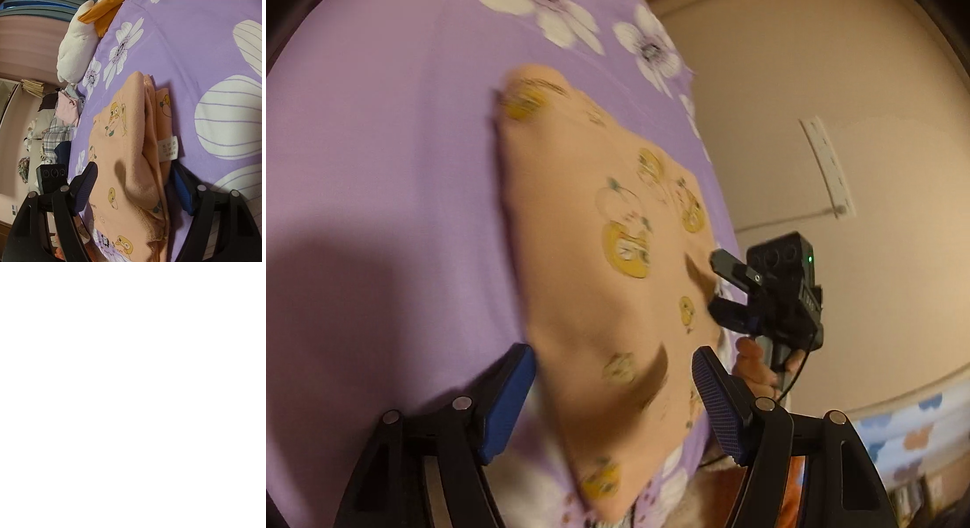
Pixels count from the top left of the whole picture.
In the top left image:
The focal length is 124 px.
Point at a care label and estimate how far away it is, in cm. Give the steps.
Location: (168, 147)
Endpoints: (167, 138), (169, 161)
Size in the image = sqrt((169 - 167)^2 + (161 - 138)^2) = 23 px
Real size: about 2.0 cm
Distance from the camera = focal length * real size / size in the image = 124 * 2.0 / 23 = 10.8 cm
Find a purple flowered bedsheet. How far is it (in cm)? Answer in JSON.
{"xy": [204, 50], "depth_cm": 8.9}
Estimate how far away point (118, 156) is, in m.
0.129
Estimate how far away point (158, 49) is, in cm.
15.6
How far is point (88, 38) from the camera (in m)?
0.397
